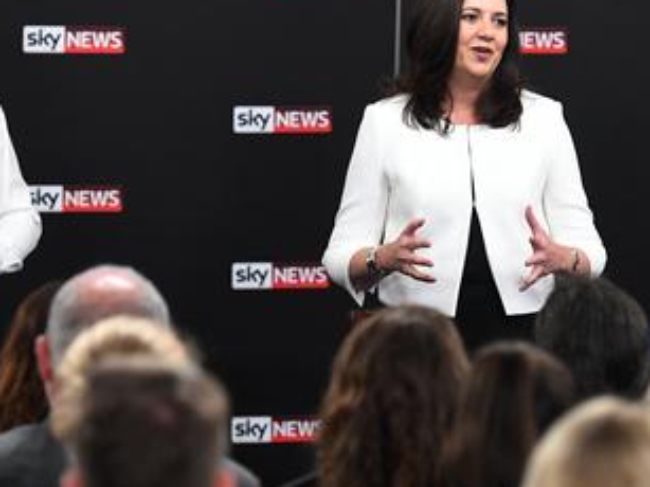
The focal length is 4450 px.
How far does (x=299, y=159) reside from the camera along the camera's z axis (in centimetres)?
1521

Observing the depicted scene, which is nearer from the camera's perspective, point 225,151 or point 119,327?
point 119,327

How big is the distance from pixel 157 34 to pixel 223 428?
9428mm

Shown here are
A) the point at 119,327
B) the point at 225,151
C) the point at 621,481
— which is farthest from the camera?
the point at 225,151

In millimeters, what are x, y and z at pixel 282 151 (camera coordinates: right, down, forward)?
(-144, -314, 15172)

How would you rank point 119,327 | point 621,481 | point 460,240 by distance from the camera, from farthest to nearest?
point 460,240, point 119,327, point 621,481

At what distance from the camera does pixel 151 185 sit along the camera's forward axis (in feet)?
49.6

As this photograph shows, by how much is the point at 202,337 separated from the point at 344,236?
7.28 ft

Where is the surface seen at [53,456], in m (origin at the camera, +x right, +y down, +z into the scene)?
(-0.51, 0.40, 8.33)

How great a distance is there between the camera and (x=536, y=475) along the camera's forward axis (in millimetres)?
5570

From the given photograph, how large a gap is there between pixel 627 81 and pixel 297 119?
1.16 m

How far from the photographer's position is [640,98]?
1533 cm

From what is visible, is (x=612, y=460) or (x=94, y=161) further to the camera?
(x=94, y=161)

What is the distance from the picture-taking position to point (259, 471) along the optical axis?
1529cm

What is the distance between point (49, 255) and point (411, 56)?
2.34 meters

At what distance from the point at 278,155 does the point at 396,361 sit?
7.11 metres

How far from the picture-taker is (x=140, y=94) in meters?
15.1

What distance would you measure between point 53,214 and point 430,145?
243 cm

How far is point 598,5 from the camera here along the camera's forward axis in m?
15.3

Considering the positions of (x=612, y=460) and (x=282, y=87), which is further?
(x=282, y=87)

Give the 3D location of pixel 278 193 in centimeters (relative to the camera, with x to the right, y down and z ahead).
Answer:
(-16, -17, 1521)

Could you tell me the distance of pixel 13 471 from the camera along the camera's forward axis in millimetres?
8325

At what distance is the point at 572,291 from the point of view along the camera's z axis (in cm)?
952
